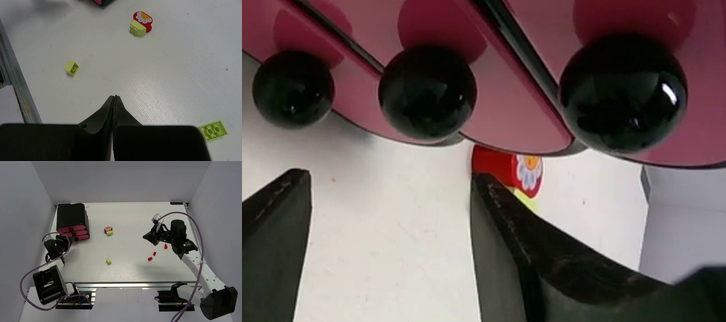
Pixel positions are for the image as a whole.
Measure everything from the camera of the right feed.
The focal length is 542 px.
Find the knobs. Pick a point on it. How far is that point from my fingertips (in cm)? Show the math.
Where the fingertips would meet: pixel (388, 182), depth: about 14.9 cm
Knobs: pixel (426, 91), depth: about 16.1 cm
Forward = object depth - fingertip depth = 16.1 - 14.9 = 1.2 cm
Right of the fingertips: about 1.1 cm
Down from the fingertips: about -2.6 cm
Straight-line distance = sqrt(forward^2 + right^2 + down^2) = sqrt(1.2^2 + 1.1^2 + (-2.6)^2) = 3.1 cm
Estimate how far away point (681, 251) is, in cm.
98.4
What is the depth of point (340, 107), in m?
0.25
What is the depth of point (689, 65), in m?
0.14
